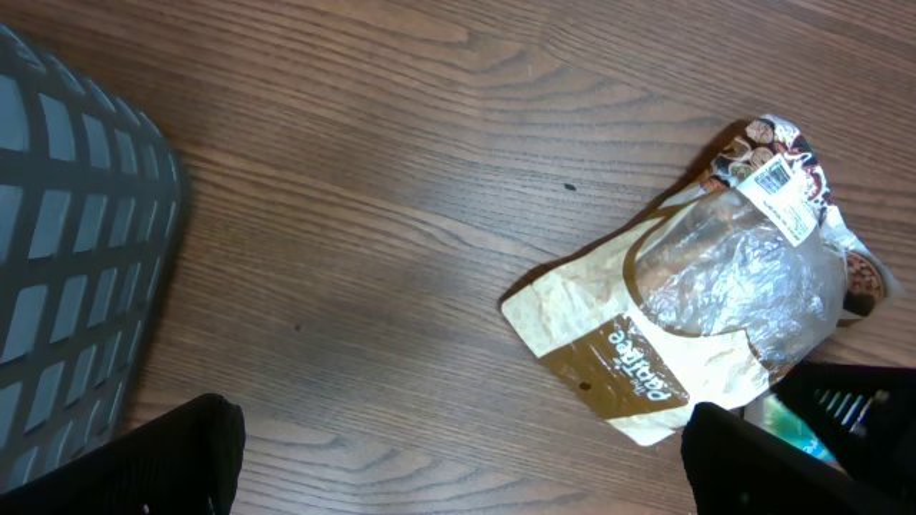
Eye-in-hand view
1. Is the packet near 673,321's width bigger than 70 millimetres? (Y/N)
Y.
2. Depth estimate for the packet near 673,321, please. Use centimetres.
28.0
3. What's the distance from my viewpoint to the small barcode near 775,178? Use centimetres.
28.8
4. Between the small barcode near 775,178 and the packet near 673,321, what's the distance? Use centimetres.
11.2
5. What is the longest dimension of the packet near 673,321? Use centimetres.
20.5
